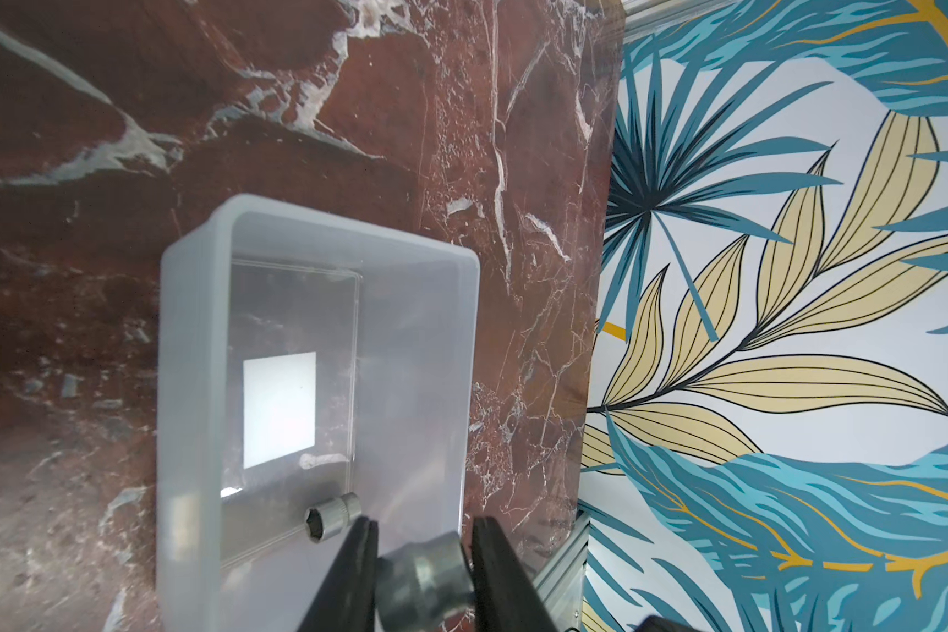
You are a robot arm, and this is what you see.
The approach-axis offset between the TCP and the smaller socket at x=334, y=515 is 6.0cm.
The horizontal offset in the image from the tool tip to the smaller socket at x=334, y=515 is 4.3cm left.
From the fingertips, the distance to the dull silver socket at x=425, y=582 comes to 1.5cm.
